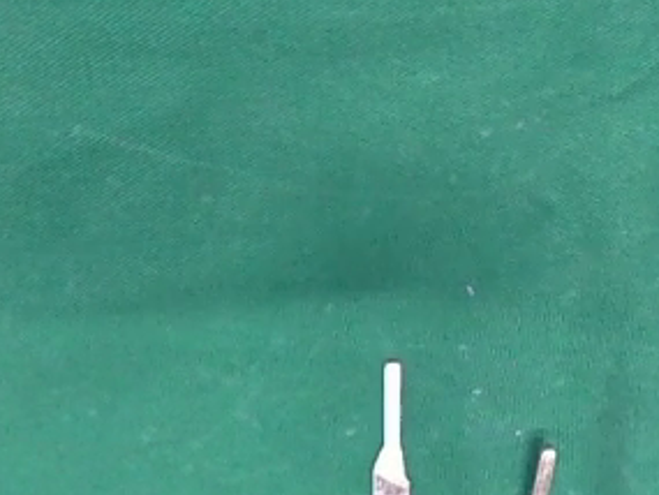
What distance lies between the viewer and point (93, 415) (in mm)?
216

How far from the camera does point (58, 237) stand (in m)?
0.199

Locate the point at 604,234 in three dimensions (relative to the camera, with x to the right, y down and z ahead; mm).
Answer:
(60, -3, 193)

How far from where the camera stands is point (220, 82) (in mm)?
186

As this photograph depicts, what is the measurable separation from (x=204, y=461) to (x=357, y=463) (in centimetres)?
3.7

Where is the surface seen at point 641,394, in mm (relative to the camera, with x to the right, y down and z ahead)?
(75, 35, 207)

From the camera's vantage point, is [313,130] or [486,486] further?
[486,486]

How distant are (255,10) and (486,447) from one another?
0.366 ft

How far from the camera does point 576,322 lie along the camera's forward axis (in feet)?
0.659

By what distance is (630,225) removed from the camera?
0.629 feet

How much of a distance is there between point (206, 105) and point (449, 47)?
1.93 inches

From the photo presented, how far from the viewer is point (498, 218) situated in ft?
0.633

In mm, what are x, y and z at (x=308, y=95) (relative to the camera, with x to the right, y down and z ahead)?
(-3, -29, 186)

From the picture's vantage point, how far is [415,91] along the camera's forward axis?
18.4cm

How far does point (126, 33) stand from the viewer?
183 mm

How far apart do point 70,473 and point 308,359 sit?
0.066 metres

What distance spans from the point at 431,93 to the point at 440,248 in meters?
0.033

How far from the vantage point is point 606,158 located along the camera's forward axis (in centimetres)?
18.7

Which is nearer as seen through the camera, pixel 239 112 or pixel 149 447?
pixel 239 112

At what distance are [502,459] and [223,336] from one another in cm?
7.4

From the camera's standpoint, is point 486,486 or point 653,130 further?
point 486,486
